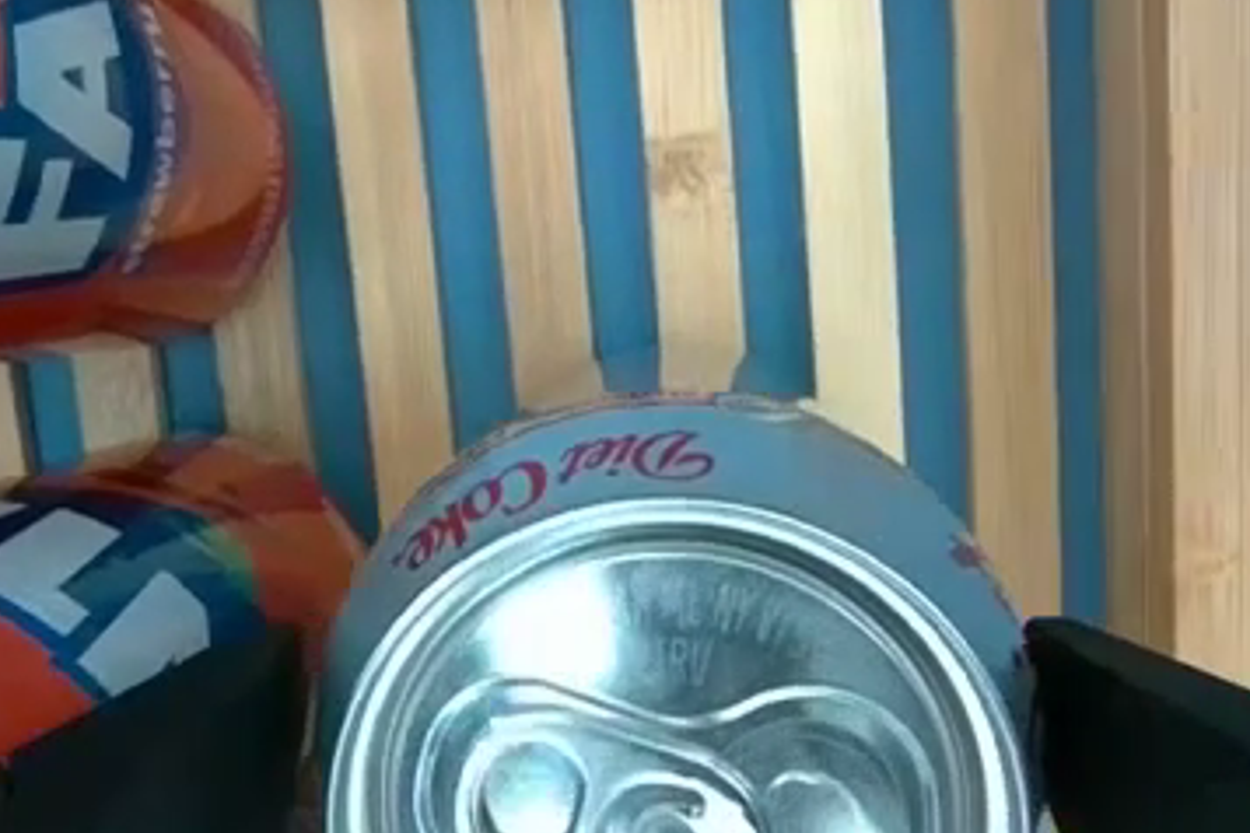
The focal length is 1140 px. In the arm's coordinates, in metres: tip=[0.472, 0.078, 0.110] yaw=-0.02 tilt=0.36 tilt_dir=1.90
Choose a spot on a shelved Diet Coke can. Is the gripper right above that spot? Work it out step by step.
Shelved Diet Coke can: pixel (677, 785)
Spot straight below the gripper: (661, 669)
Offset right in the picture ≈ 0.002 m
Offset up in the picture ≈ -0.007 m
Picture right, in the arm's axes = (cos(yaw), sin(yaw)) = (cos(-0.02), sin(-0.02)) = (1.000, -0.020)
Picture up, in the arm's axes = (-sin(yaw), cos(yaw)) = (0.020, 1.000)
Move = offset right × picture right + offset up × picture up = 0.002 × (1.000, -0.020) + (-0.007) × (0.020, 1.000) = (0.002, -0.007) m
Target = tip + move = (0.472, 0.078) + (0.002, -0.007) = (0.474, 0.071) m
Length of the move = √(0.002² + (-0.007)²) = 0.007 m
Lined up (within 0.02 m)? 0.007 < 0.02, so yes
